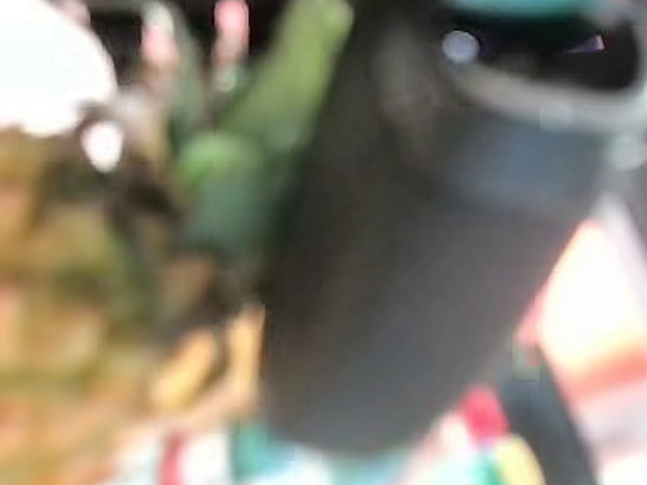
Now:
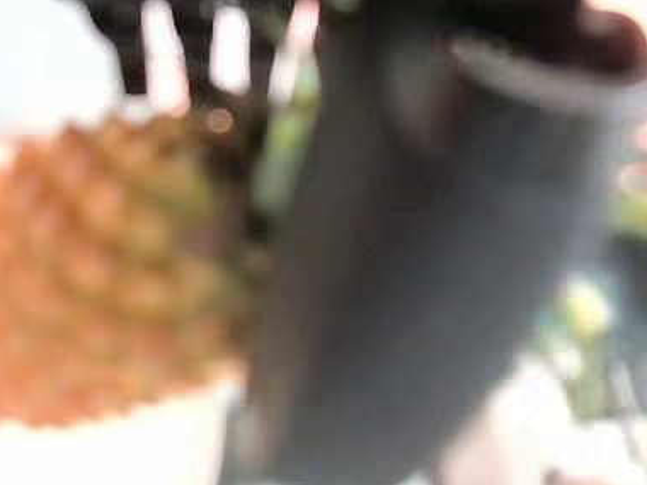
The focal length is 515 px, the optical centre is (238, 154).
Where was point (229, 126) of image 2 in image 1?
moved
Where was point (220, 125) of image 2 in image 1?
moved
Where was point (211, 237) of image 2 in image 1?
moved
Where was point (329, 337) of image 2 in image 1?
on the gripper
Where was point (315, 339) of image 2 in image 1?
on the gripper
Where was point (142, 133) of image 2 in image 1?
moved
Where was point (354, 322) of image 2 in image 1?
on the gripper
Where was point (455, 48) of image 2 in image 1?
on the gripper
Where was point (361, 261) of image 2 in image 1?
on the gripper
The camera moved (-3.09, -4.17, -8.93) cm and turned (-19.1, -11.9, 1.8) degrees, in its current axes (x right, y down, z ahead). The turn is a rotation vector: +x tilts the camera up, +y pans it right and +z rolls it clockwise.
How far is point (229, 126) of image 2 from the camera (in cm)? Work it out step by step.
Same point in image 1: it moved, so can't triangulate
Estimated depth ≈ 11.4 cm
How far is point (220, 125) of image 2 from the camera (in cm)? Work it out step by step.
Same point in image 1: it moved, so can't triangulate
Estimated depth ≈ 11.4 cm
